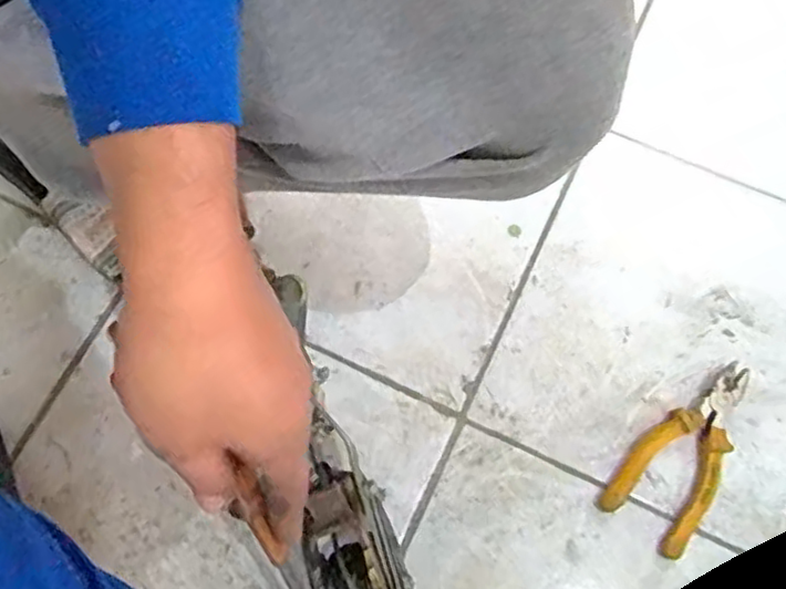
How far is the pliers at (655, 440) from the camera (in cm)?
55.3
